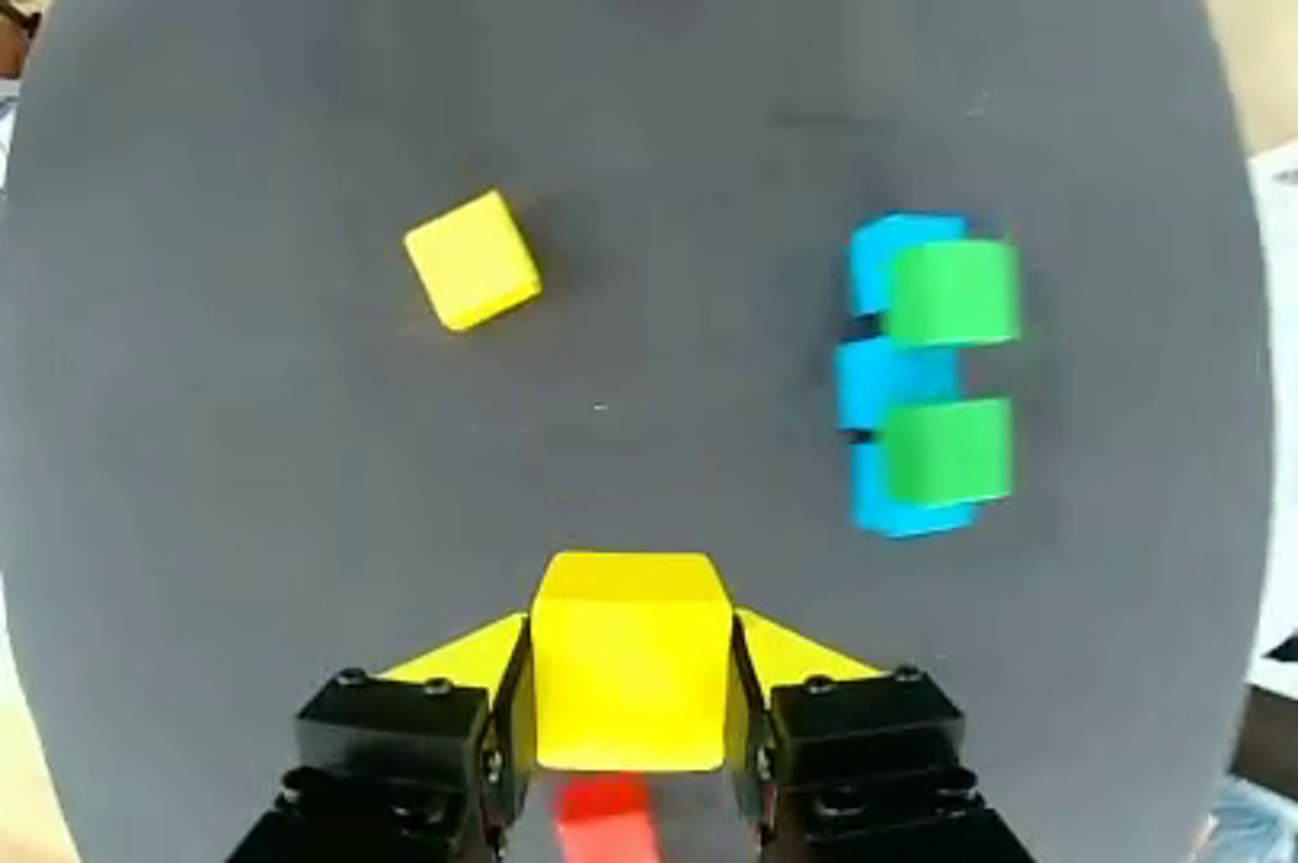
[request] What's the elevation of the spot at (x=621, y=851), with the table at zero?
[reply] It's 1.2 in up.
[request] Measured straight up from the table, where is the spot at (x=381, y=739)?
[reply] It's 6.0 in up.
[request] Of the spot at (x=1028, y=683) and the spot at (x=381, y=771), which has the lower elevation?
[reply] The spot at (x=1028, y=683) is lower.
